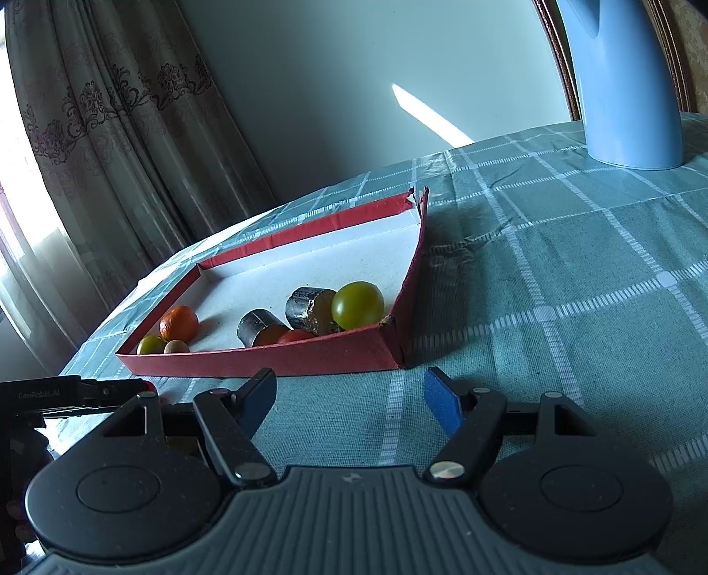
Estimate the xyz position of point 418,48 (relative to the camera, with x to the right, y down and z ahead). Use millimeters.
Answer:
(210, -758, 799)

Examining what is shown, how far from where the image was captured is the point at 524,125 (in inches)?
31.72

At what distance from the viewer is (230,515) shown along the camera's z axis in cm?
4.3

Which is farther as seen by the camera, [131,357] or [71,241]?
[71,241]

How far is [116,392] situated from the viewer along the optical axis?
0.603 feet

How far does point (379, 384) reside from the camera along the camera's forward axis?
0.179 meters

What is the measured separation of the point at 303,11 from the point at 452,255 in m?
1.149

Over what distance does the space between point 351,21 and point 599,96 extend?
0.921m

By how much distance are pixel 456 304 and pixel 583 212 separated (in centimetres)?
15.2

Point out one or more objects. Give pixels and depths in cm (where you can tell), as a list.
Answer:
- yellow-green tomato (357, 305): 20.3 cm
- small red fruit (295, 336)
- blue kettle (629, 84)

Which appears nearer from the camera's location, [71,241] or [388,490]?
[388,490]

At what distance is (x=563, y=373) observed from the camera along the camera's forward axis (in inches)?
5.14

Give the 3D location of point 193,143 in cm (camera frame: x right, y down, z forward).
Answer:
(-62.0, -60.0, 111.1)

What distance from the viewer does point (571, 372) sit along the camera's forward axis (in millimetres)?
129

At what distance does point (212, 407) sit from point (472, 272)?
7.78 inches

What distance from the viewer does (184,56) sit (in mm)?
1005

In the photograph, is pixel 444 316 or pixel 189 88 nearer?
pixel 444 316

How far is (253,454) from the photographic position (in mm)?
62
